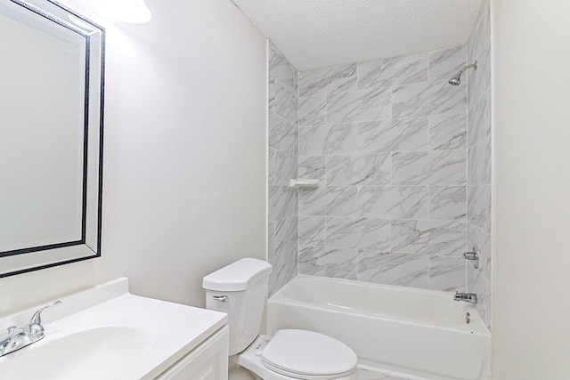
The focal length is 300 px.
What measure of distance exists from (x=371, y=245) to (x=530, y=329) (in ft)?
4.96

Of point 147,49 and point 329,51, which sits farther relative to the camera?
point 329,51

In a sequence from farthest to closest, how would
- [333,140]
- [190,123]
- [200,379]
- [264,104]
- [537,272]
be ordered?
[333,140] → [264,104] → [190,123] → [537,272] → [200,379]

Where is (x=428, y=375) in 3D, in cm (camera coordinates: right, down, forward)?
(90, 116, 185)

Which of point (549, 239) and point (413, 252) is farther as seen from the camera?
point (413, 252)

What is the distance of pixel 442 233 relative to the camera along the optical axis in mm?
2469

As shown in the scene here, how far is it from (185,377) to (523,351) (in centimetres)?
137

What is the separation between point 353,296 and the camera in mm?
2637

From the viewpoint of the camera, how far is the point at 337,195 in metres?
2.81

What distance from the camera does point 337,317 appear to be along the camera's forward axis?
2045mm

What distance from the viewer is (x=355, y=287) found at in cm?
263

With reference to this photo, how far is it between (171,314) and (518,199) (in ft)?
4.91

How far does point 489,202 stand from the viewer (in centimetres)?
178

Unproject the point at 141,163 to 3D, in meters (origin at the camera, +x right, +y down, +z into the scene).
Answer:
(-0.60, -0.11, 1.24)

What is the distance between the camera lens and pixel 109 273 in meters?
1.10

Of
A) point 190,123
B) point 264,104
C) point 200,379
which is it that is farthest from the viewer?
point 264,104

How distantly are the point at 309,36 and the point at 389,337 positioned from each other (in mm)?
2216

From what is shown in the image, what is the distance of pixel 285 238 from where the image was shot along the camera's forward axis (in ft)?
8.68

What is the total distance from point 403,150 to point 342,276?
127 cm

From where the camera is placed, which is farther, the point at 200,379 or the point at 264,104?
the point at 264,104

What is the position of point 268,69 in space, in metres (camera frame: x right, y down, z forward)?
(-0.13, -0.95, 2.34)

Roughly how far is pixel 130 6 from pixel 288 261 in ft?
7.10

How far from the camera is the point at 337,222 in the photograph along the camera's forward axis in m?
2.80
